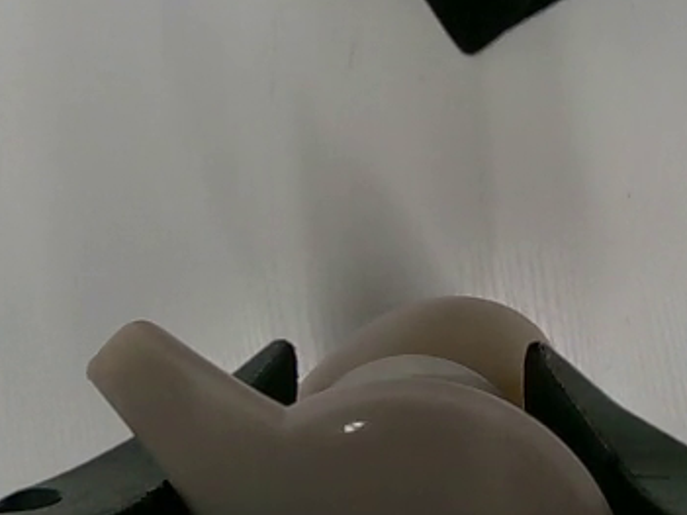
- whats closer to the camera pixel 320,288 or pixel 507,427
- pixel 507,427
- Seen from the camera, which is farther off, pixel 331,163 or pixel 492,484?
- pixel 331,163
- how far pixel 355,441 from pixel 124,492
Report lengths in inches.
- roughly 0.9 in
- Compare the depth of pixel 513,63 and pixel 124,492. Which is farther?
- pixel 513,63
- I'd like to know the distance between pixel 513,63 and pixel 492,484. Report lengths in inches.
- roughly 10.8 in
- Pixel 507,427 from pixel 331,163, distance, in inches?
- roughly 9.9 in
